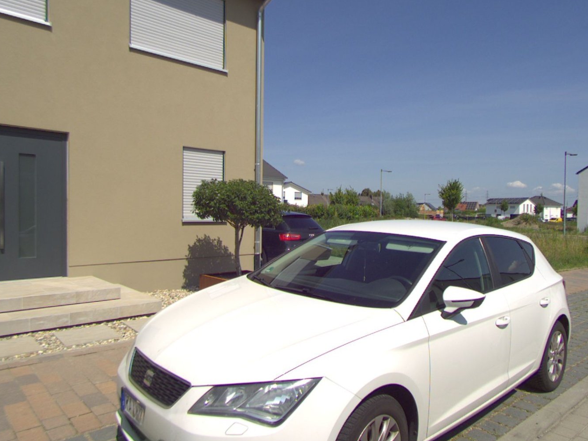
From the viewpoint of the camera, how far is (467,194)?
48.2 meters

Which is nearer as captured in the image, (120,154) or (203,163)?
(120,154)

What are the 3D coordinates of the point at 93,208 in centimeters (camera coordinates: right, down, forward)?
(-325, -19, 703)

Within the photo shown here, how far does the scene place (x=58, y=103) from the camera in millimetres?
6678

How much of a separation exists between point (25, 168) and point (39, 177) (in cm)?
22

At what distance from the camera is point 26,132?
6.45 m

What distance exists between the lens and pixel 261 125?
30.0ft

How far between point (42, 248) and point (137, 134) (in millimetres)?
2337

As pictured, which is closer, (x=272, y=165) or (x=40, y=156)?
(x=40, y=156)

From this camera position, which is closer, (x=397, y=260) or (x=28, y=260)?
(x=397, y=260)

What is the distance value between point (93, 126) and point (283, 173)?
156 ft

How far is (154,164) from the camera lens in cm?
770

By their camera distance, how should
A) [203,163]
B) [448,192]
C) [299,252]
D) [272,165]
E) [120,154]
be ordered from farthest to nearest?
[272,165] → [448,192] → [203,163] → [120,154] → [299,252]

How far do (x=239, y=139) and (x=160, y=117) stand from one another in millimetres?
1703

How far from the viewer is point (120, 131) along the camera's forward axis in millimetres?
7313

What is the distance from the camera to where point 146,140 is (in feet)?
25.0

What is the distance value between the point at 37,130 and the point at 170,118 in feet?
7.13

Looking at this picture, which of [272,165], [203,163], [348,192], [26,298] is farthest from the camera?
[348,192]

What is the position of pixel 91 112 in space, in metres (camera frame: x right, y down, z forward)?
(-3.25, -1.67, 6.99)

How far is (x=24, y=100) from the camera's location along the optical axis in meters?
6.36

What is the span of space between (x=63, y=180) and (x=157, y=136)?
5.61 ft

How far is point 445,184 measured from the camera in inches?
1916

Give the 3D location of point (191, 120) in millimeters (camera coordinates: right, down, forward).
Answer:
(-1925, -1810, 8200)
